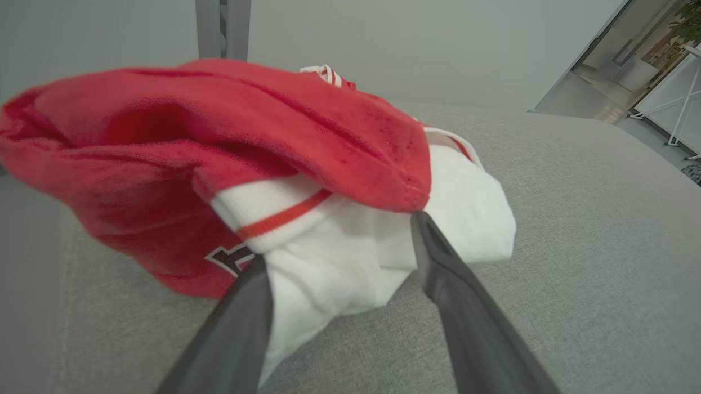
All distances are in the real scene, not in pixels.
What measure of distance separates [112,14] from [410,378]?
594 mm

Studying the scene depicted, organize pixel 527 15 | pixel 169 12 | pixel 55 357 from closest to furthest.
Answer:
1. pixel 55 357
2. pixel 169 12
3. pixel 527 15

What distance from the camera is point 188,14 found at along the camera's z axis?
1.452 ft

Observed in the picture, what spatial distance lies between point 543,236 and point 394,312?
174mm

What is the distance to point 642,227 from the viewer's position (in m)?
0.305

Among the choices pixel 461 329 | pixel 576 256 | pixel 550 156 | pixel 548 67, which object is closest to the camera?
pixel 461 329

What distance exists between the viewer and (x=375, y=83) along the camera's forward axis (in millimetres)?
660

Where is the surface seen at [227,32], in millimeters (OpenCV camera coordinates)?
(-209, -279, 479)

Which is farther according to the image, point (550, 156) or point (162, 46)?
point (162, 46)

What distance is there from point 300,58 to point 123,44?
0.958 feet

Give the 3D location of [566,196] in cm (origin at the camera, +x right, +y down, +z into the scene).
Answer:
(24.0, -0.1, 30.5)

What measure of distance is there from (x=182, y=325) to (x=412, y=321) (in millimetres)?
122

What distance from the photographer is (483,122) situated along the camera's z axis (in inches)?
15.82

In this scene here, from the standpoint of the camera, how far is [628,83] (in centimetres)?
288.1

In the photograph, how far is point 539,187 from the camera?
0.997 ft

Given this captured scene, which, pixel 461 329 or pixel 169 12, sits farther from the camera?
pixel 169 12

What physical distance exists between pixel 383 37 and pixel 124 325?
62.8 cm

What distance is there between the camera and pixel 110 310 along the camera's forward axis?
129 millimetres

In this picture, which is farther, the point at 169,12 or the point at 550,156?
the point at 169,12

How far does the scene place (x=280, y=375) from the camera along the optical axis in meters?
0.120

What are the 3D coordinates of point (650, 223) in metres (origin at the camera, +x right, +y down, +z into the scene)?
(0.363, 0.031, 0.318)

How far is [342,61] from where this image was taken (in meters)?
0.593

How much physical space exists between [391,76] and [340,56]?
14.1cm
